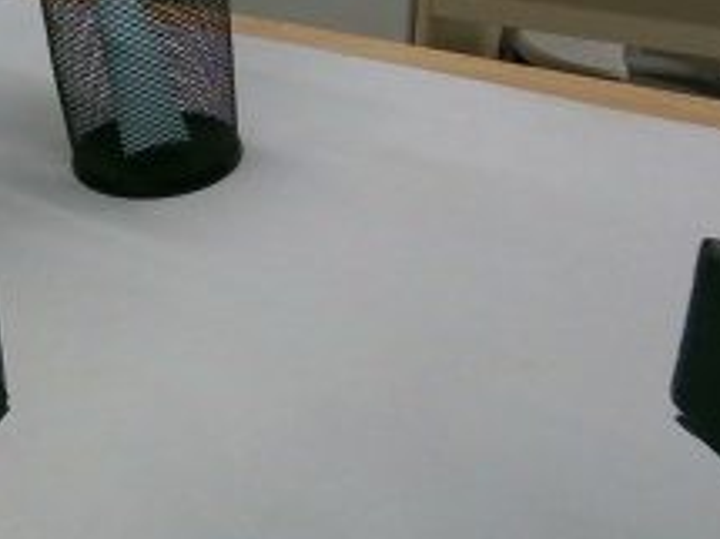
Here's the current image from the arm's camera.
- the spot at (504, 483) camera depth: 204 mm
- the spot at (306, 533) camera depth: 187 mm
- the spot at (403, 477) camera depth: 203 mm
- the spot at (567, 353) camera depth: 247 mm
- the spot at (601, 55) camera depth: 1921 mm
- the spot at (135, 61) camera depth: 281 mm
